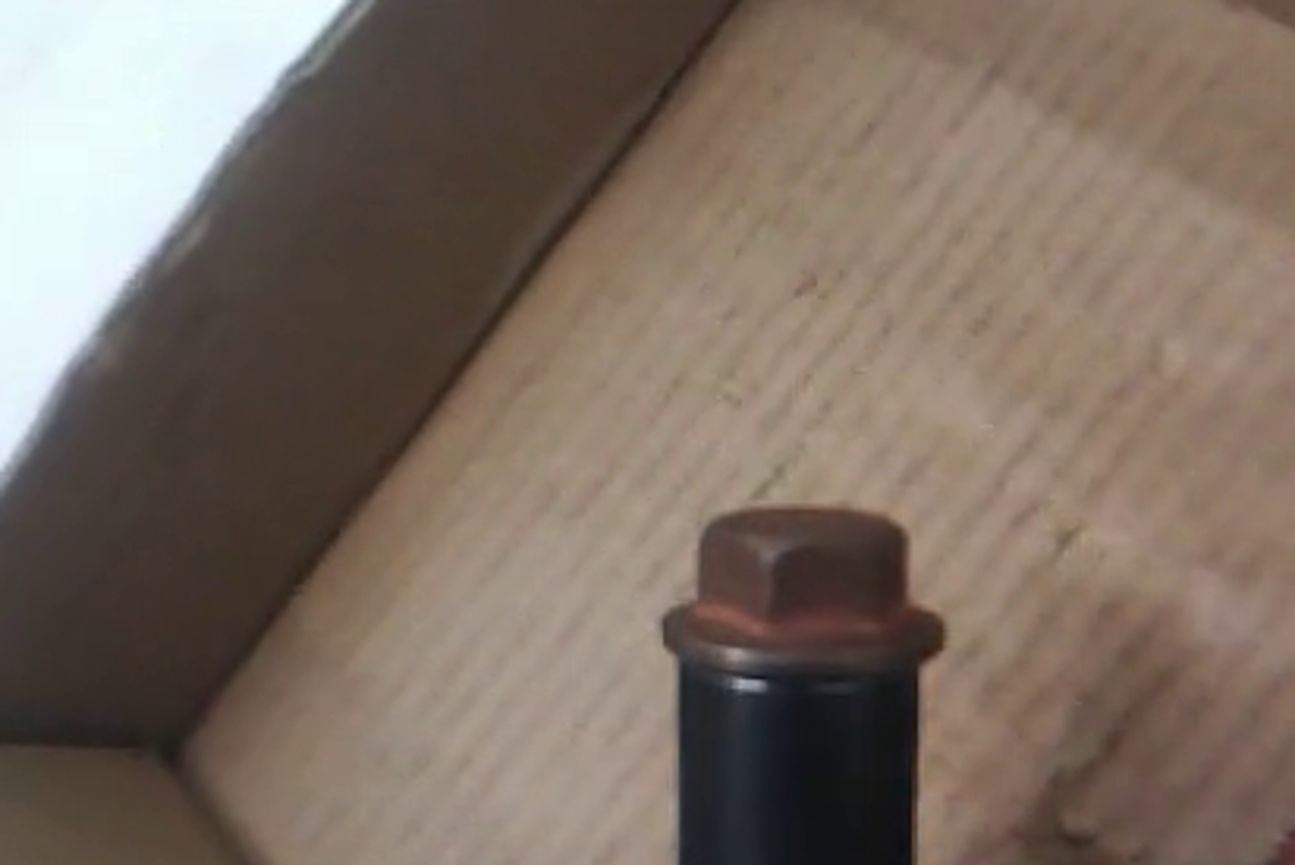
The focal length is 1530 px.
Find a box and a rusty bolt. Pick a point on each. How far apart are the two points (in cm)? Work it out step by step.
Box: at (1249, 369), depth: about 14.5 cm
Rusty bolt: at (803, 589), depth: about 10.3 cm
Gap in the image plane: about 4.7 cm
Depth gap = 14.5 - 10.3 = 4.2 cm
Straight-line distance = sqrt(gap in the image plane^2 + depth gap^2) = sqrt(4.7^2 + 4.2^2) = 6.3 cm
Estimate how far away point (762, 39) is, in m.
0.175
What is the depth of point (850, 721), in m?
0.104
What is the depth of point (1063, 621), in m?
0.146
